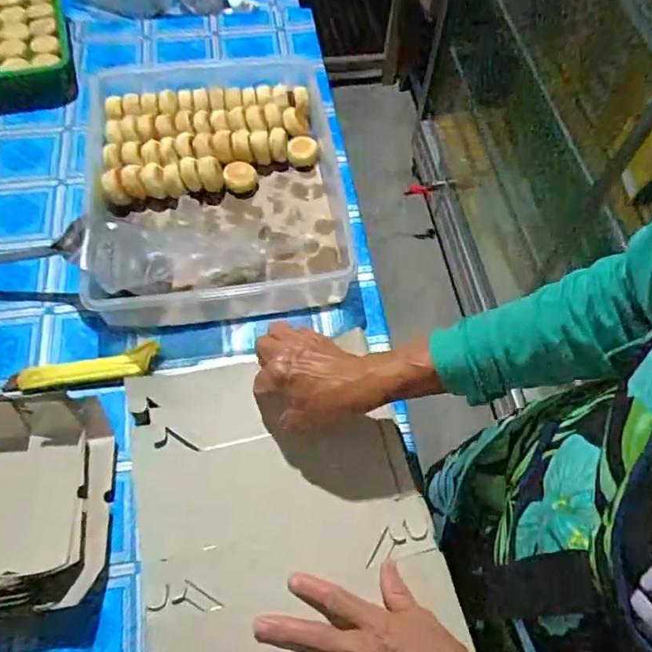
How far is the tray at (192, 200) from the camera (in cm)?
64.3
